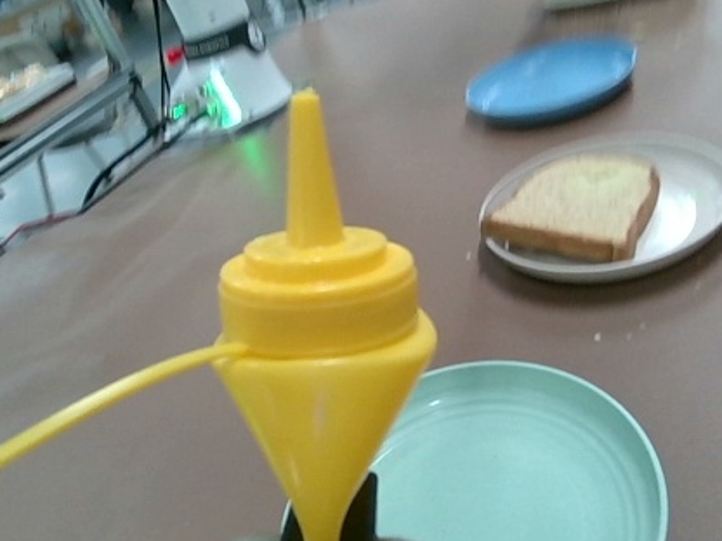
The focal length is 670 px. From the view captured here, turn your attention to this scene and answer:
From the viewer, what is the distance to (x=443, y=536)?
1.153ft

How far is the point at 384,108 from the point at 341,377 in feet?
2.858

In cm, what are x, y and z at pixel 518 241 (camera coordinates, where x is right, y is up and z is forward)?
(12.1, 2.2, 51.4)

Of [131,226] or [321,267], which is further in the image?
[131,226]

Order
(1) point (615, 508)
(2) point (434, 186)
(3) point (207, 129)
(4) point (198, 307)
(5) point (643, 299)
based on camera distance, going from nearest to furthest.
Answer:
(1) point (615, 508) → (5) point (643, 299) → (4) point (198, 307) → (2) point (434, 186) → (3) point (207, 129)

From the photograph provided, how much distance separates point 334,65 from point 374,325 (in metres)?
1.169

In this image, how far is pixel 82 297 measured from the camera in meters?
0.749

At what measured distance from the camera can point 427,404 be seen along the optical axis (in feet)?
1.382

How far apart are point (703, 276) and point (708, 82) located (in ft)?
1.119

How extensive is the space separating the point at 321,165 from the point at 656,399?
33.1cm

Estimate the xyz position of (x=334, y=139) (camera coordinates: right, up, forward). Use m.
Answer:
(-0.035, 0.176, 0.905)

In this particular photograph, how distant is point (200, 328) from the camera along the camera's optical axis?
2.019ft

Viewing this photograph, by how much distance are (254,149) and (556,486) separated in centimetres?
73.1

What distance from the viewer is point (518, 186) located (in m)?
0.581

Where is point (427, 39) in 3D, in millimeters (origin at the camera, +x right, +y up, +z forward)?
(119, 410, 1181)

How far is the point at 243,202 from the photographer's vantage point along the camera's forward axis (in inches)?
32.47

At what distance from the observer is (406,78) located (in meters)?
1.028

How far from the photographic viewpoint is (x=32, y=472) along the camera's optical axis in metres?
0.518

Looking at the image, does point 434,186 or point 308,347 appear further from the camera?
point 434,186

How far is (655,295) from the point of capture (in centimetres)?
45.6

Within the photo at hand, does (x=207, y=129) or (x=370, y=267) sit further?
(x=207, y=129)

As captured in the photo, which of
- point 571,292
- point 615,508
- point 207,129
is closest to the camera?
point 615,508

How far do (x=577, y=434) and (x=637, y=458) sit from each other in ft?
0.137
